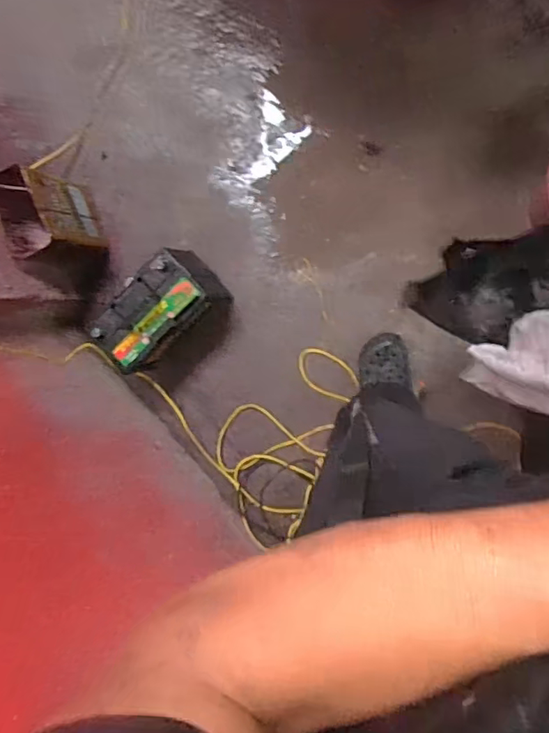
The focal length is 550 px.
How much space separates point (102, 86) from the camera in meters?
1.319

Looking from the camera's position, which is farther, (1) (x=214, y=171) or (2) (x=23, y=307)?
(1) (x=214, y=171)

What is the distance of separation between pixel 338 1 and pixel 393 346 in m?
0.738

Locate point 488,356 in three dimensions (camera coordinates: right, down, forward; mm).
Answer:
(185, -9, 478)

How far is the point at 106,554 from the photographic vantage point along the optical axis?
917 millimetres

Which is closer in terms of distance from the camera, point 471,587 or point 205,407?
point 471,587

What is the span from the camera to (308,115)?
123.2 cm

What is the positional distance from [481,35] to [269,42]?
17.77 inches

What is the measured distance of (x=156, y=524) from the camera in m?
1.124

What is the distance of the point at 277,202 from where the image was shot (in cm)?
127.5

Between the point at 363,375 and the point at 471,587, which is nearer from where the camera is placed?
the point at 471,587

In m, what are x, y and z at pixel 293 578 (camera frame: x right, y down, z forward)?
(0.009, 0.098, 0.259)

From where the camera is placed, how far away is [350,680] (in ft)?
0.794

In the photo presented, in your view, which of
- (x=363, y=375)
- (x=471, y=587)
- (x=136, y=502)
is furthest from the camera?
(x=363, y=375)

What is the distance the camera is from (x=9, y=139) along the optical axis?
1382 millimetres

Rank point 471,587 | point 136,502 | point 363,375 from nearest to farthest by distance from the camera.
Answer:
point 471,587, point 136,502, point 363,375

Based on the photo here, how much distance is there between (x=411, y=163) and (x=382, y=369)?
1.517 feet

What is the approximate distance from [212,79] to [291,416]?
0.802m

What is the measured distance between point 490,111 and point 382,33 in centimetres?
28.5

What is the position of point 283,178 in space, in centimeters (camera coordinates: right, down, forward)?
(2.2, -43.5, 126.1)

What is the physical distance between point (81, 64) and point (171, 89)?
0.263 meters

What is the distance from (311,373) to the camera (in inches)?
51.25

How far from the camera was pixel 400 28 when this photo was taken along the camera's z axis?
1127 mm
